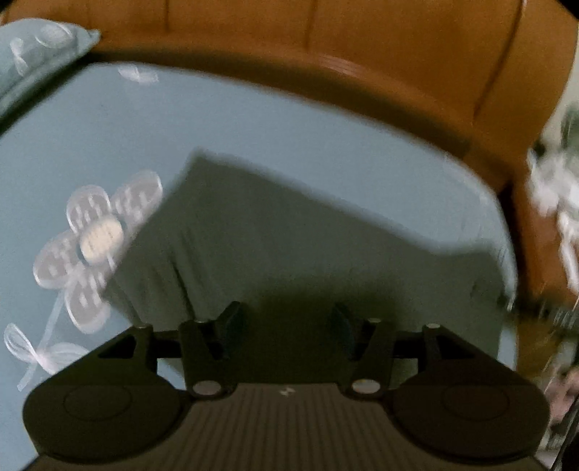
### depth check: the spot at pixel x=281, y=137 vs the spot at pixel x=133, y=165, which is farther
the spot at pixel x=281, y=137

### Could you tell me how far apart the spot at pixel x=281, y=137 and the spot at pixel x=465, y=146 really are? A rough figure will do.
26 centimetres

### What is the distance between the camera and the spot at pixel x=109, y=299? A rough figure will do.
19 centimetres

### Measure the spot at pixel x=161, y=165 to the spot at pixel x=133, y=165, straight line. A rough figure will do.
4 centimetres

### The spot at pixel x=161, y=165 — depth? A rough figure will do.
27 centimetres

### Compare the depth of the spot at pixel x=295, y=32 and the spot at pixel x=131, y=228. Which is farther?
the spot at pixel x=295, y=32

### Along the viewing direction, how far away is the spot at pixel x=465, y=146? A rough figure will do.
30 centimetres

